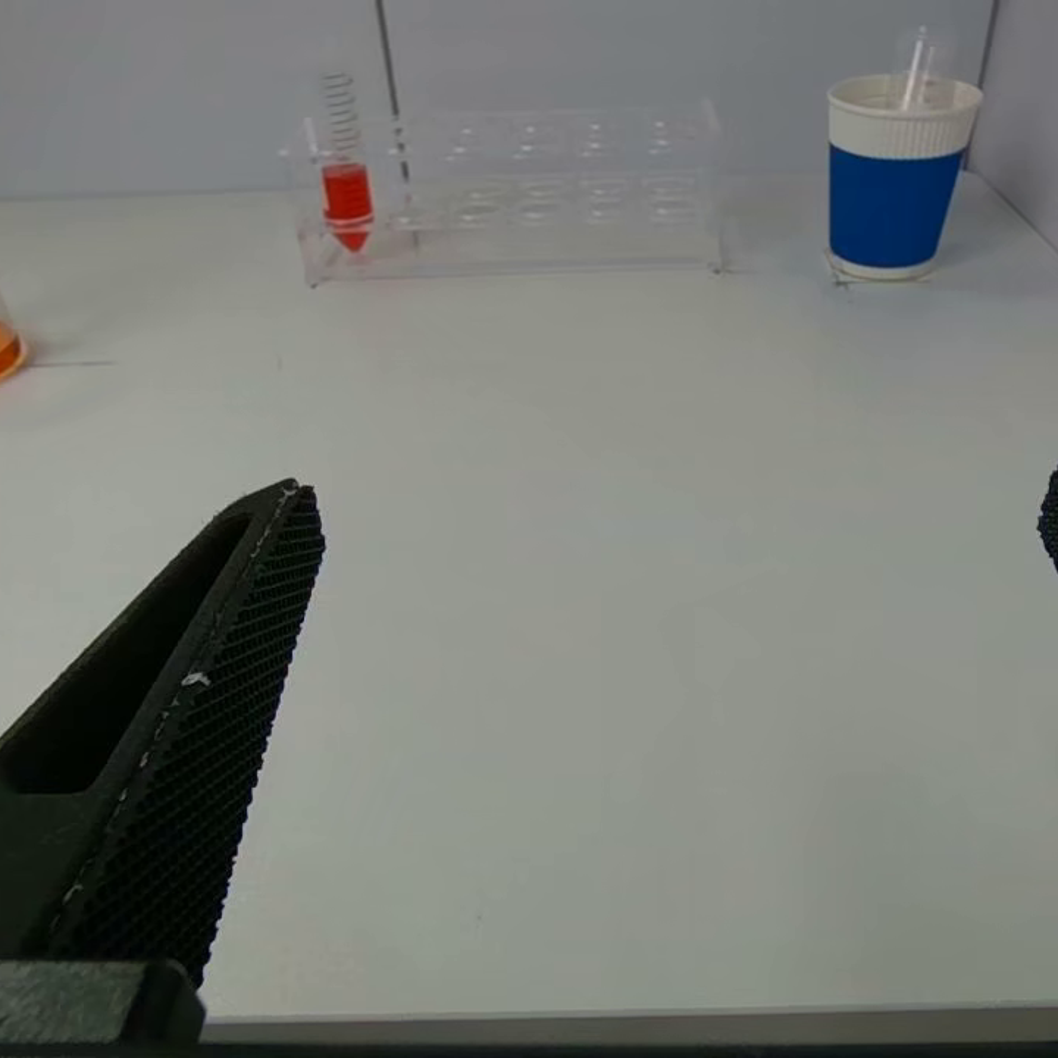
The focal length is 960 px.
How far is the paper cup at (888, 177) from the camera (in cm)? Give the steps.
Real size ≈ 6.3 cm
Opposite edges: (829, 177), (955, 177)
Size in the image = 955 - 829 = 126 px
Distance = focal length · real size / size in the image = 960 · 6.3 / 126 = 48.0 cm
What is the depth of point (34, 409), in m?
0.442
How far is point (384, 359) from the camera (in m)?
0.468
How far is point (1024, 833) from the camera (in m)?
0.246
